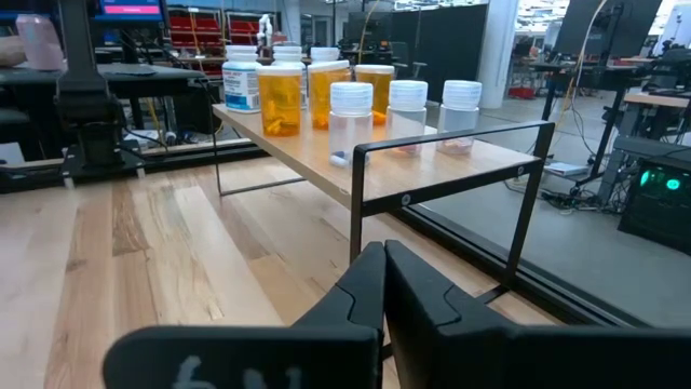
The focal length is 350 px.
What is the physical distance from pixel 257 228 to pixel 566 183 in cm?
249.3

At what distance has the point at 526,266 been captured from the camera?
395 mm

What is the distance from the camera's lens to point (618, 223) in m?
1.884

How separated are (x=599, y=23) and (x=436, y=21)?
1.865 meters

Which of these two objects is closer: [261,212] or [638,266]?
[261,212]

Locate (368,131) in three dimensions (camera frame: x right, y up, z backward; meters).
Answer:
(0.016, 0.051, -0.275)

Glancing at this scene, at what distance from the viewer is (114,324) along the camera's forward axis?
31.1 centimetres

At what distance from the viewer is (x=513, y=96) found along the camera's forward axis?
3.825m

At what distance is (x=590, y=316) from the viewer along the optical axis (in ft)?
1.056

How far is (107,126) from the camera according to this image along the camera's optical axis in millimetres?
603

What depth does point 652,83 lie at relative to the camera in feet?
5.941

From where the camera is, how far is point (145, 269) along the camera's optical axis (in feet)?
1.266

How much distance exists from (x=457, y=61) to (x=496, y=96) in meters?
0.543

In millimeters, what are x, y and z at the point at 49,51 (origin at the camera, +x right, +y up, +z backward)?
(-709, 344, -822)

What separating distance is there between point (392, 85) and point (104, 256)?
377 mm

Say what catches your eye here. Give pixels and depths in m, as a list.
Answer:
- shelf [432,162]: 0.296 m

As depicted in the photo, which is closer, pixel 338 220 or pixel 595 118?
pixel 338 220
